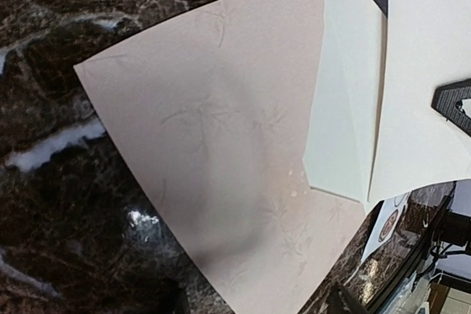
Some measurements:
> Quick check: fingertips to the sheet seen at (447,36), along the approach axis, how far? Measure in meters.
About 0.084 meters.
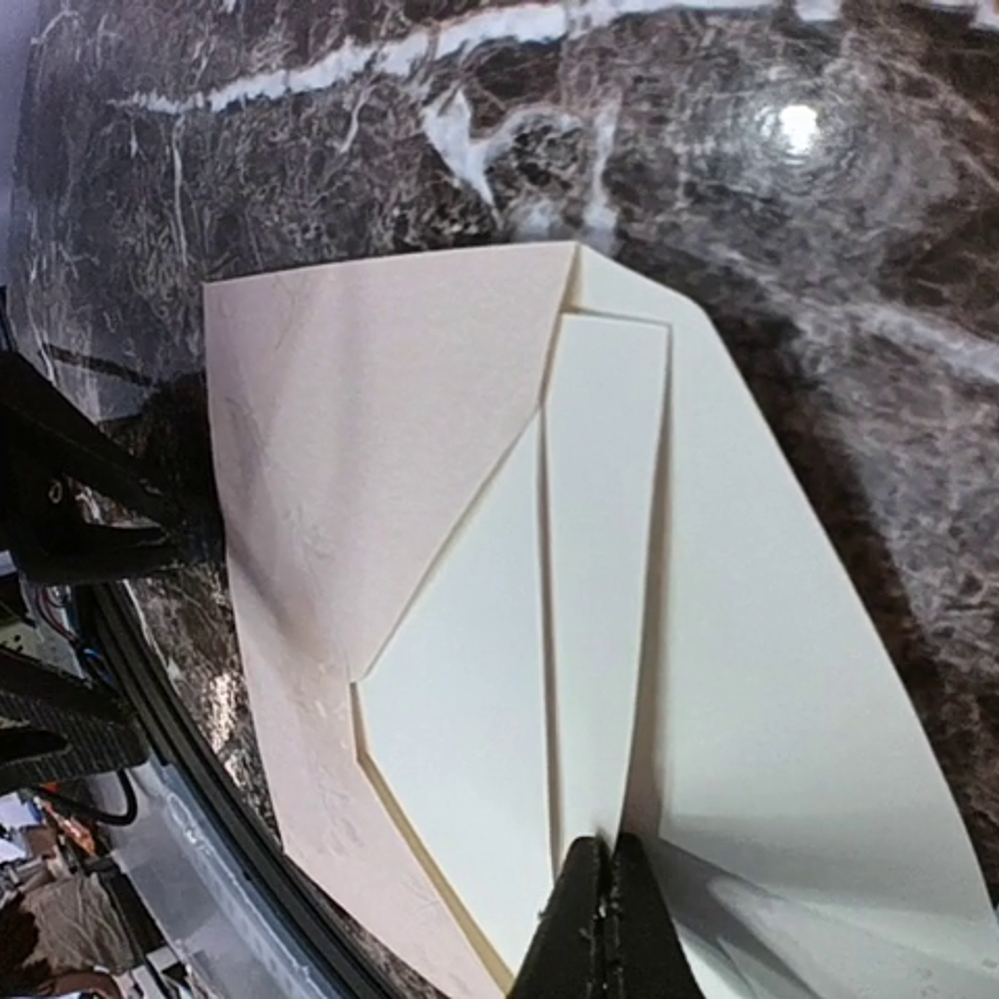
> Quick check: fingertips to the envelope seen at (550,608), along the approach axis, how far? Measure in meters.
About 0.014 meters.
